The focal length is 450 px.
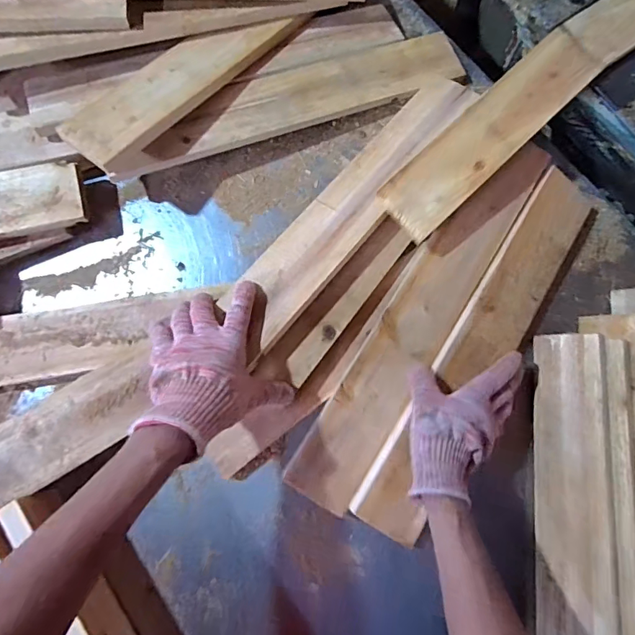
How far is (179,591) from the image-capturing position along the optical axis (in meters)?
0.541

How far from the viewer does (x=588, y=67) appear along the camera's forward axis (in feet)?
1.594

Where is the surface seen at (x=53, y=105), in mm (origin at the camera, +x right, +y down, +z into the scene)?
(-321, -264, 568)

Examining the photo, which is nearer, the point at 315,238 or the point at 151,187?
the point at 315,238

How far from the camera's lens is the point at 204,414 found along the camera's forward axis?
1.359 ft

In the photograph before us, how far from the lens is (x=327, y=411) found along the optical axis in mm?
528

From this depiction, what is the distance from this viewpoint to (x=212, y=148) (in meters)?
0.573

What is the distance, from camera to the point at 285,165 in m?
0.608

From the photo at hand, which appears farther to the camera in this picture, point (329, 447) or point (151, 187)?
point (151, 187)

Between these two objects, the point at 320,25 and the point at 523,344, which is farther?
the point at 320,25

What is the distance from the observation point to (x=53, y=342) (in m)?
0.565

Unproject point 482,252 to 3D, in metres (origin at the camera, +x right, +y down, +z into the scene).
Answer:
(0.206, -0.082, 0.534)

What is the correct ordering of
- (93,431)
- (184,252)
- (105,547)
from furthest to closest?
(184,252)
(93,431)
(105,547)

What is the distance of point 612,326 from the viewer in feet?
1.634

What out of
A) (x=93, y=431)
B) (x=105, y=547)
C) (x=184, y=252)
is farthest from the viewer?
(x=184, y=252)

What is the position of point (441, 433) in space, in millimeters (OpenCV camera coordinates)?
(125, 112, 453)

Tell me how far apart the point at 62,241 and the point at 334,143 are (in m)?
0.365

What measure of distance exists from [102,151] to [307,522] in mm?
470

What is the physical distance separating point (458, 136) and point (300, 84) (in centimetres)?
22.9

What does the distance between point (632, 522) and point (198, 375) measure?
45.5 centimetres

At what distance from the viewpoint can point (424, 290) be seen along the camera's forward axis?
0.537 m

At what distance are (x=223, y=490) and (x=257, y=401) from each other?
0.459 ft

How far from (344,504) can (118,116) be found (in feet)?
1.645
